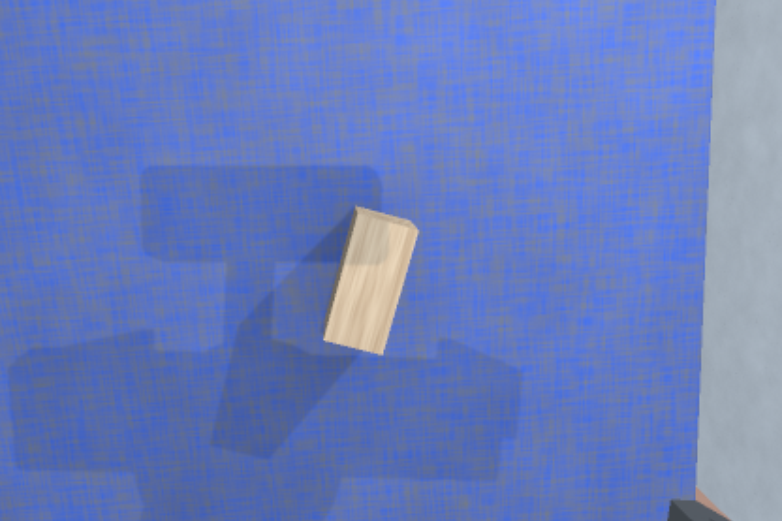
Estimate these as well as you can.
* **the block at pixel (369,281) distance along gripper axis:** 20.5 cm
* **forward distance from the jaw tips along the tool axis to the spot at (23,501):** 23.5 cm
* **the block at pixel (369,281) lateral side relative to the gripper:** Right
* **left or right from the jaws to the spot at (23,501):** Left
